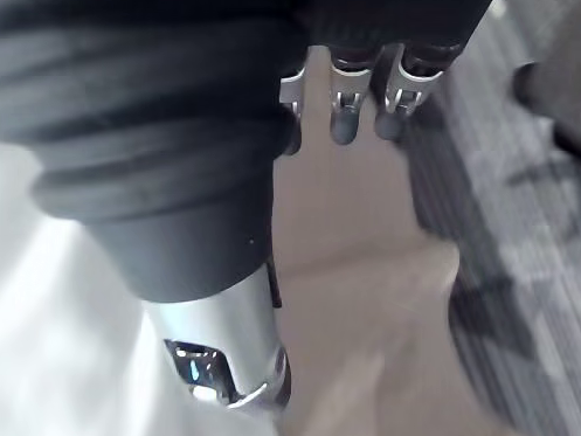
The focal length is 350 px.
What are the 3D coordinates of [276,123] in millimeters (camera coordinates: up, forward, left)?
(17, 62, 2)

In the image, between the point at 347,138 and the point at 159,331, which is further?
the point at 347,138

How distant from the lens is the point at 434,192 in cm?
60.9

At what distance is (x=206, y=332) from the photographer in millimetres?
69

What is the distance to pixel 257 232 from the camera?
68 millimetres

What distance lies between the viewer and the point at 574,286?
48.0 cm

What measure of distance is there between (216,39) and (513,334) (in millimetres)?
609

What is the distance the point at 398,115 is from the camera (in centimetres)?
16.0

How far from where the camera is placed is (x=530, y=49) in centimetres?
55.1

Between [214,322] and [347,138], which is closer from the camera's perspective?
[214,322]

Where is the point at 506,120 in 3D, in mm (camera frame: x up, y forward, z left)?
(157, 558, -349)

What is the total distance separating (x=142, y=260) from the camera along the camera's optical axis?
0.202 feet

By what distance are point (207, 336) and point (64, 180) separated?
37 millimetres

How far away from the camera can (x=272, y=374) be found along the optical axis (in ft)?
0.276

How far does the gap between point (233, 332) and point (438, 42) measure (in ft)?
0.279

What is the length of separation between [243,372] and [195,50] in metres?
0.064

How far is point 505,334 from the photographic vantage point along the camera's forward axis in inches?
20.40

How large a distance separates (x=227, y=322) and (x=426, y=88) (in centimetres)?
12.4

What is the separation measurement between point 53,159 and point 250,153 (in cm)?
2.9

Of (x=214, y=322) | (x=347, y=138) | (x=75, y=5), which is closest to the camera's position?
(x=75, y=5)

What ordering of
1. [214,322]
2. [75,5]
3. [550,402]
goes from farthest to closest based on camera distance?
[550,402] → [214,322] → [75,5]

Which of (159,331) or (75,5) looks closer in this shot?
(75,5)

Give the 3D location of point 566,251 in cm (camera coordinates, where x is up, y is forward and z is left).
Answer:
(-4.8, 49.1, -39.6)
